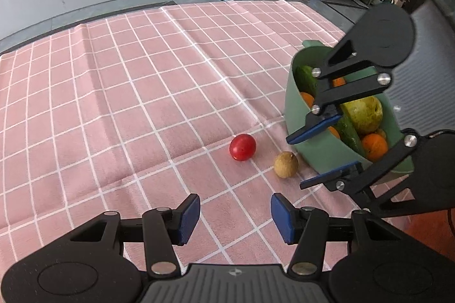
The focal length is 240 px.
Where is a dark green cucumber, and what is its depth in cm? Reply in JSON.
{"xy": [345, 128], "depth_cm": 25.7}
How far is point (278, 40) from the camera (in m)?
0.422
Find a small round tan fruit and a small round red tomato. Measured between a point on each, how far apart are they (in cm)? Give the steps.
Small round tan fruit: at (286, 162), depth ≈ 23.6 cm
Small round red tomato: at (243, 145), depth ≈ 23.9 cm
Gap across the image ≈ 4.6 cm
Depth gap = 23.9 − 23.6 = 0.3 cm
Straight-line distance = √(gap across the image² + depth gap²) = √(4.6² + 0.3²) = 4.6 cm
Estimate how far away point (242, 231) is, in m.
0.208
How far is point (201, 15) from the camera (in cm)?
42.7
